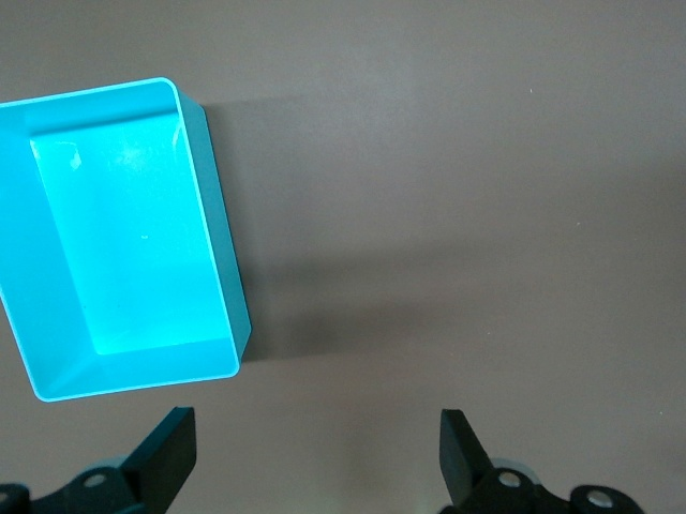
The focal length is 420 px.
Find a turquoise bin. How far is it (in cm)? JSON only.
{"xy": [122, 291], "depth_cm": 54.8}
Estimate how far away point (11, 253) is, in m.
0.452
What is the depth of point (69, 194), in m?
0.519
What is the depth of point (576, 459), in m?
0.605
